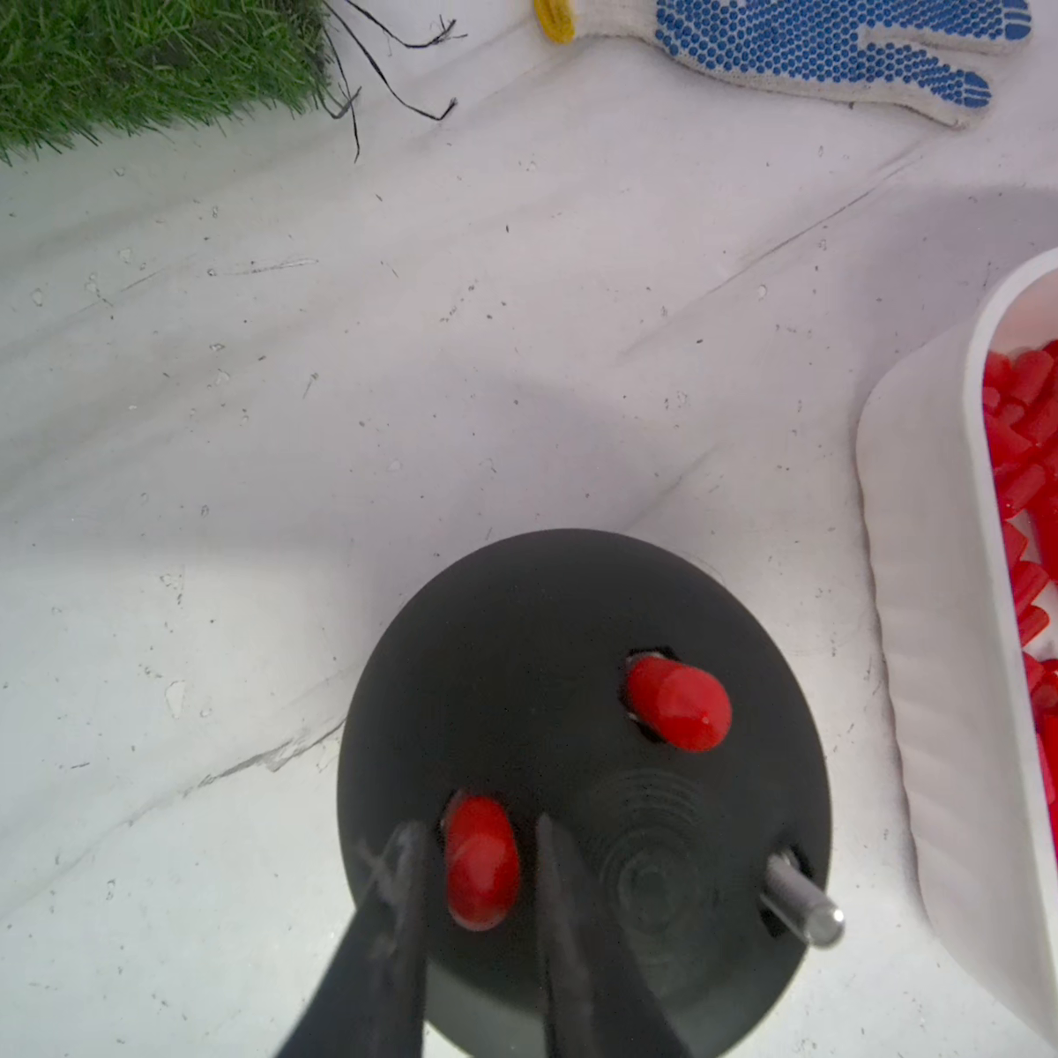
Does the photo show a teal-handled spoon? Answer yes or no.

No.

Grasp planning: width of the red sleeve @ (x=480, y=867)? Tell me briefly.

My estimate is 0.4 in.

